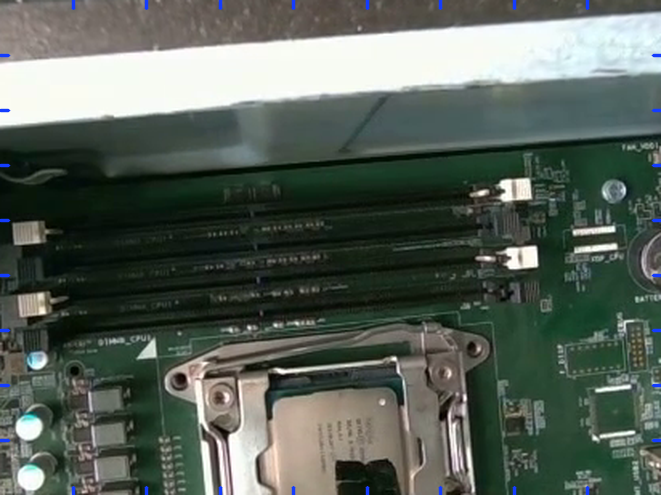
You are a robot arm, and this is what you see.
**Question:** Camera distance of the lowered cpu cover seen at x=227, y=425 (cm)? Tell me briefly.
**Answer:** Somewhere near 19.8 centimetres.

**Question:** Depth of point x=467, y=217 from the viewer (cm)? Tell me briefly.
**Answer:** Estimated at 20.3 centimetres.

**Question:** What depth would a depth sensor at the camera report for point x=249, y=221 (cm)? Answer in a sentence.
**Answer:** Its depth is about 19.8 centimetres.

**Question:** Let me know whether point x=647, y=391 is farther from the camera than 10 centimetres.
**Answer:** Yes

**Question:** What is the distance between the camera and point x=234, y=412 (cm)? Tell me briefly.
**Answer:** Somewhere near 19.7 centimetres.

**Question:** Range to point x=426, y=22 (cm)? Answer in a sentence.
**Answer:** Point x=426, y=22 sits about 5.3 centimetres away.

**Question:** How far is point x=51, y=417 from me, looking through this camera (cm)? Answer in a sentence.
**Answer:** The camera is 19.5 centimetres from point x=51, y=417.

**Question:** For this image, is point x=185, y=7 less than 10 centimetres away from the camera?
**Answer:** Yes

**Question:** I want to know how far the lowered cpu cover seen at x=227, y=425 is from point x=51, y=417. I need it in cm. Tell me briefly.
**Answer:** Somewhere around 5.4 centimetres.

